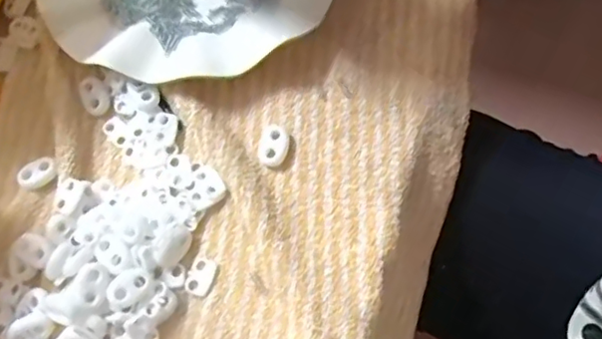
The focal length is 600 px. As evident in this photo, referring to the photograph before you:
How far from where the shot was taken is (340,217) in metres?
0.307

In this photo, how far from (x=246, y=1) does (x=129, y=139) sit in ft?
0.339

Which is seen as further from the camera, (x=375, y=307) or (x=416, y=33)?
(x=416, y=33)

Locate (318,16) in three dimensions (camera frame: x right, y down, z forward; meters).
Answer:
(0.009, -0.083, 0.323)

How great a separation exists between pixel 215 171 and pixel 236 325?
79mm

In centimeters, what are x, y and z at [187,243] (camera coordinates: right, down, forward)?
(-5.8, 3.8, 30.4)

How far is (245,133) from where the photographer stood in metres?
0.323

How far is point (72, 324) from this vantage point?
277 mm

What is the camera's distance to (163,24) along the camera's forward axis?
1.115 ft

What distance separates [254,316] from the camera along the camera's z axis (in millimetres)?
294

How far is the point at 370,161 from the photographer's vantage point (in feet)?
1.033

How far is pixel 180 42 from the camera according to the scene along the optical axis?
0.333m

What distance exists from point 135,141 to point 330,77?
0.113 metres

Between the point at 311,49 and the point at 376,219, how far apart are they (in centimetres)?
10.1

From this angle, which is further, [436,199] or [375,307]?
[436,199]

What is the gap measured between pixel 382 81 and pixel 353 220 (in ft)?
0.263

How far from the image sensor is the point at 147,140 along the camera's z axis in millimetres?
322

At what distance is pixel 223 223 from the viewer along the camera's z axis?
30.9 centimetres

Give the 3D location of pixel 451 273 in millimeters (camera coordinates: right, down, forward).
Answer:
(104, 72, 417)

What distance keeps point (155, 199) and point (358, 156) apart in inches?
4.26
